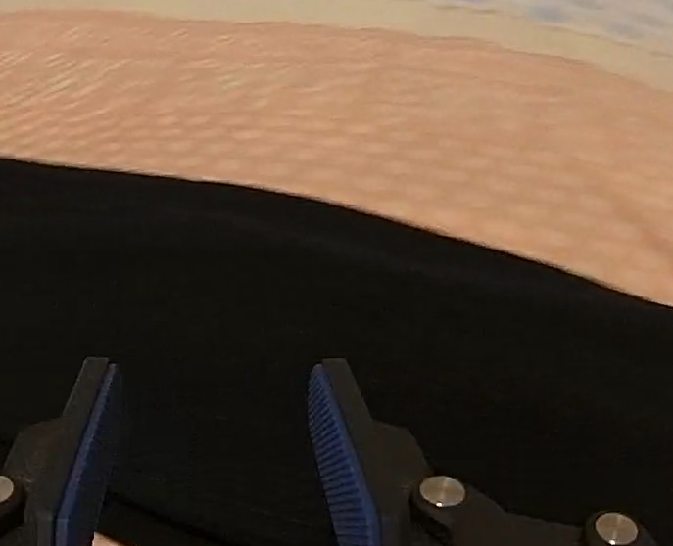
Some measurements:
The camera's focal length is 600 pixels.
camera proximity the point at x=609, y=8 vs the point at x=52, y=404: The point at x=52, y=404.
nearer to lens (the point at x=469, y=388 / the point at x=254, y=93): The point at x=469, y=388.
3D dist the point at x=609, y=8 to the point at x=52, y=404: 52.4 centimeters.
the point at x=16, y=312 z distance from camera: 23.3 centimeters.
